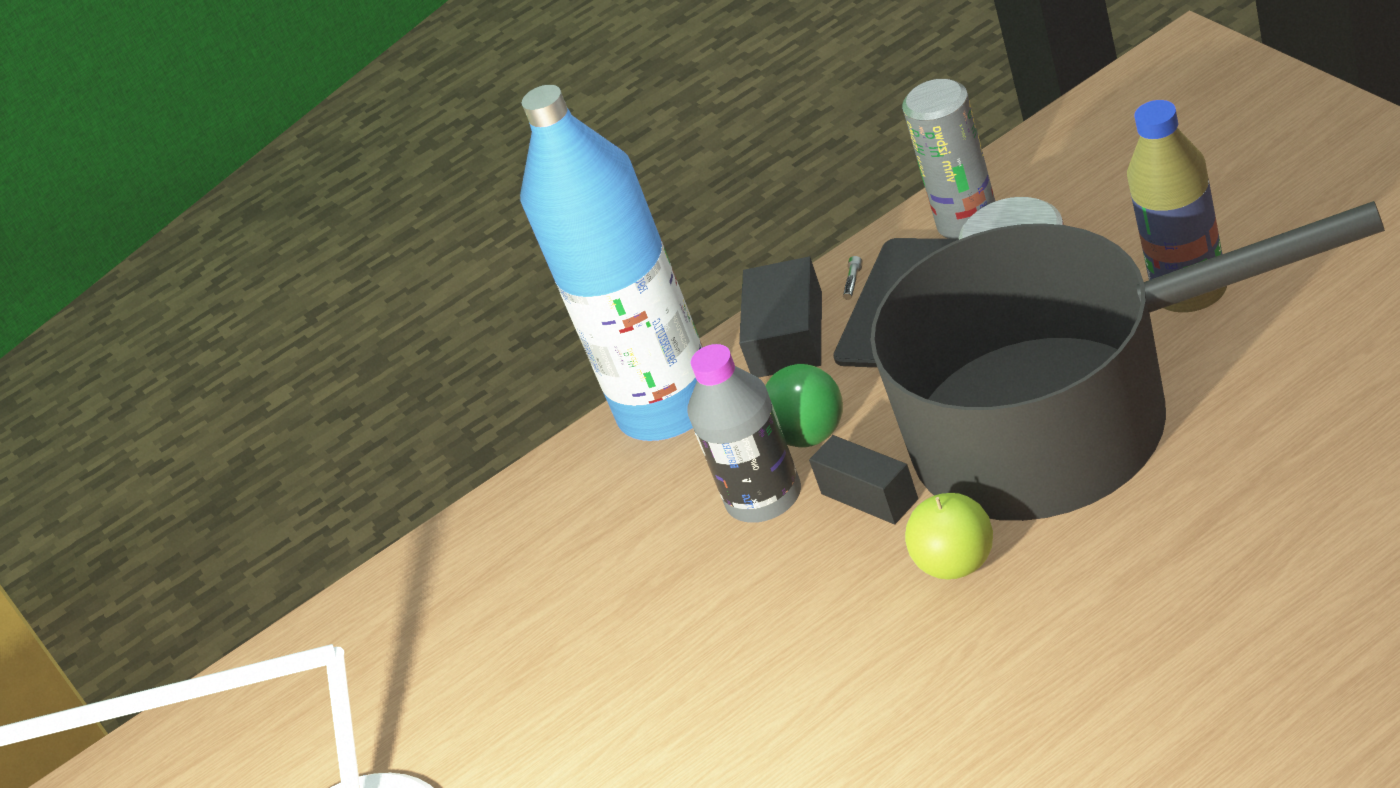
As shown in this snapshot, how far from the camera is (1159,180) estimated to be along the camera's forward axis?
1674 millimetres

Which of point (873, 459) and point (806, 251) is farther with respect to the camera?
point (806, 251)

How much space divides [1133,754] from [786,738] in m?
0.239

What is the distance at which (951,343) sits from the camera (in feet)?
5.763

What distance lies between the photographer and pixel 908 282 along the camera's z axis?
5.585 feet

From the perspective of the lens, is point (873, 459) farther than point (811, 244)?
No

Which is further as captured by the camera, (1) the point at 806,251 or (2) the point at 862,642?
(1) the point at 806,251

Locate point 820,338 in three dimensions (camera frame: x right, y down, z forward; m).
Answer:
(0.098, -0.045, 1.849)

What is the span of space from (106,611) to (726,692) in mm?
1952

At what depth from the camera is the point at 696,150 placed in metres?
3.765

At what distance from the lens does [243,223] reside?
4007 millimetres

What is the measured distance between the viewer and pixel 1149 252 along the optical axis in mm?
1729

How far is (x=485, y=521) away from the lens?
181.0 cm

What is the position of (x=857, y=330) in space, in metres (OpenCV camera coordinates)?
(0.127, -0.051, 1.836)

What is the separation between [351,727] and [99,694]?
1.830 metres

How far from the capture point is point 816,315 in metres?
1.851

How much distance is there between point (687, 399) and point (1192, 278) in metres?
0.420

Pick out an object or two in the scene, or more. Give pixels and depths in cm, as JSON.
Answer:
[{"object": "can", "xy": [948, 153], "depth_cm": 183.0}, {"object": "box", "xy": [781, 316], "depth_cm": 182.5}]
